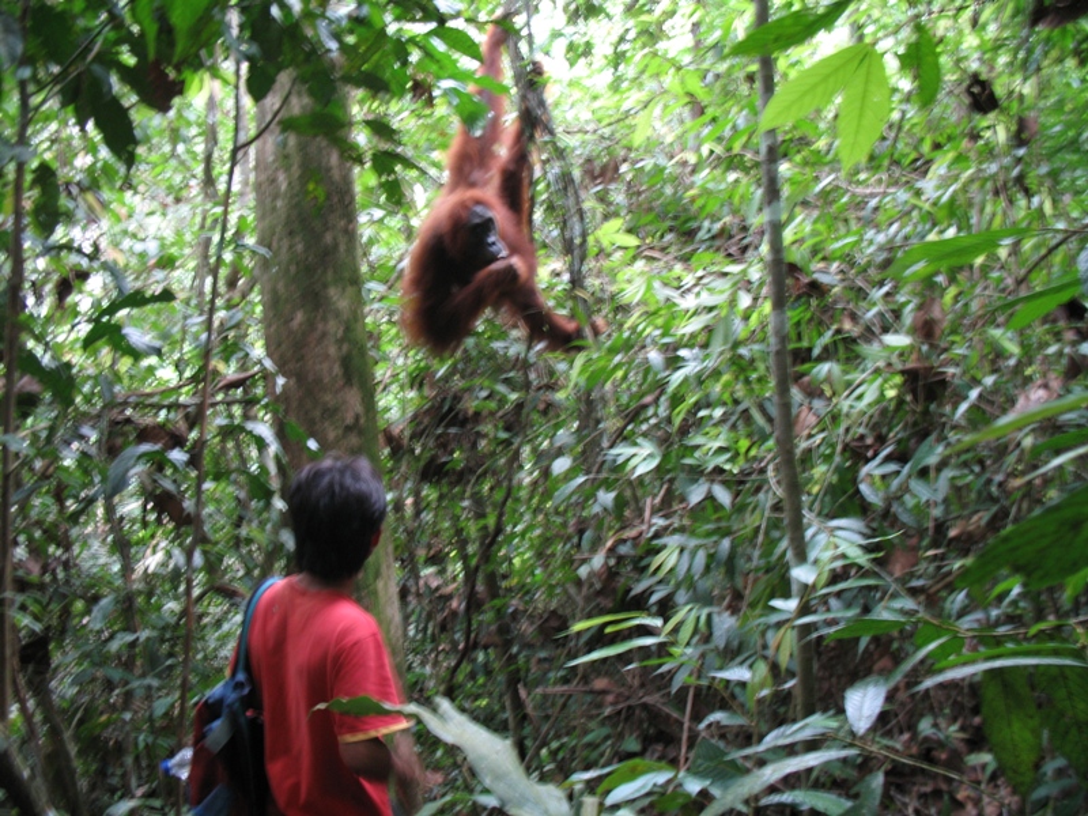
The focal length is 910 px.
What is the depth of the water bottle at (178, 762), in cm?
169.9
